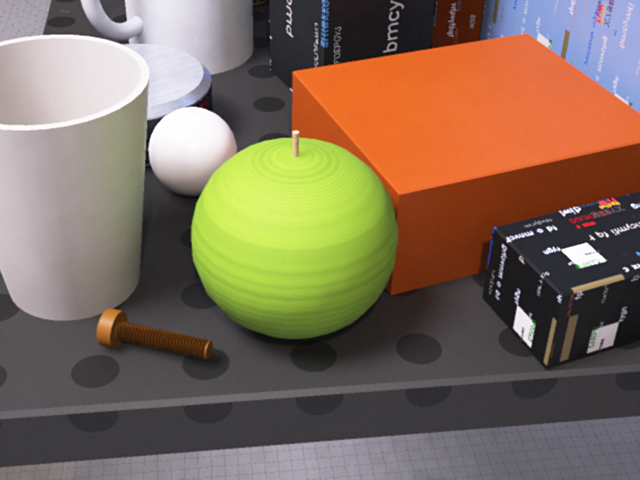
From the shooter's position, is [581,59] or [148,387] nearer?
[148,387]

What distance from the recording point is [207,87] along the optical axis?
50.7 centimetres

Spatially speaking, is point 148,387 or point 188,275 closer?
point 148,387

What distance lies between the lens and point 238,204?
0.35 meters

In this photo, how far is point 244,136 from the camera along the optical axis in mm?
529

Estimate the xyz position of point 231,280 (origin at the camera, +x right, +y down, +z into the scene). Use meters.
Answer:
(-0.033, 0.015, 0.358)

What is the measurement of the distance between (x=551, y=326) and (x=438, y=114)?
120 millimetres

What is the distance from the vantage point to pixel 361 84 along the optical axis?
46.5 centimetres

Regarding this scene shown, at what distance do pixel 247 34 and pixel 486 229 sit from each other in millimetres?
246

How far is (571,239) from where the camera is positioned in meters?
0.39

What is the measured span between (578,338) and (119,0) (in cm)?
43.8

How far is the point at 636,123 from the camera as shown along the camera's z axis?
43.9cm

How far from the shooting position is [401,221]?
397 millimetres

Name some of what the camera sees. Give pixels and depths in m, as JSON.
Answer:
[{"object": "cup", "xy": [71, 173], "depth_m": 0.353}, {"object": "bolt", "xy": [148, 336], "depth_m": 0.380}]

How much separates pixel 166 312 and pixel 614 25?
0.25 meters

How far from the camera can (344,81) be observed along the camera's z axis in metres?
0.47

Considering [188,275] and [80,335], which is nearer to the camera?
[80,335]

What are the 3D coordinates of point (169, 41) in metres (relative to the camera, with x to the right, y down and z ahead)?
(-0.089, -0.118, 0.575)
